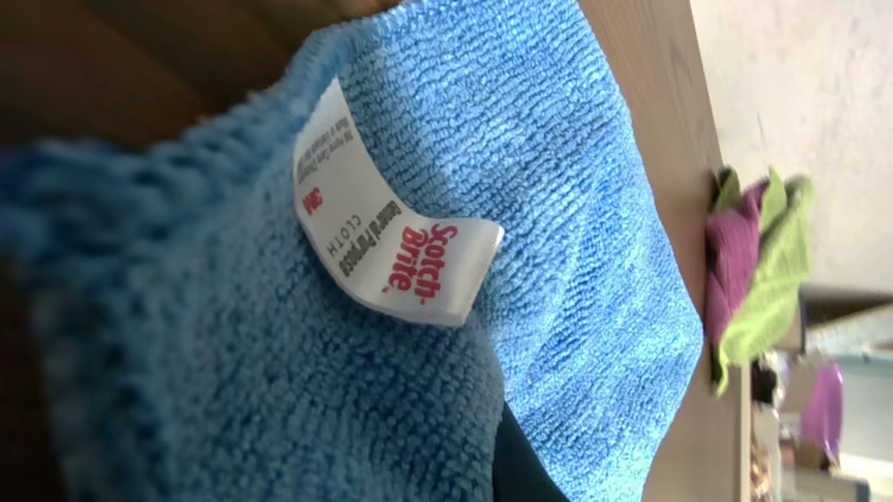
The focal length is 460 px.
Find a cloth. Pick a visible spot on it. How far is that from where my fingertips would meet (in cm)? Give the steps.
Where the fingertips would meet: at (445, 412), depth: about 9.5 cm
Cloth: at (763, 315), depth: about 51.6 cm
Ahead = object depth - fingertip depth = 51.6 - 9.5 = 42.1 cm
Right of the fingertips: about 36.1 cm
Down from the fingertips: about 4.0 cm
Total distance = sqrt(ahead^2 + right^2 + down^2) = sqrt(42.1^2 + 36.1^2 + 4.0^2) = 55.6 cm
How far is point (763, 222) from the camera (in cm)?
51.1
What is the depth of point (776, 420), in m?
1.109
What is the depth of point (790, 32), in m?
0.461
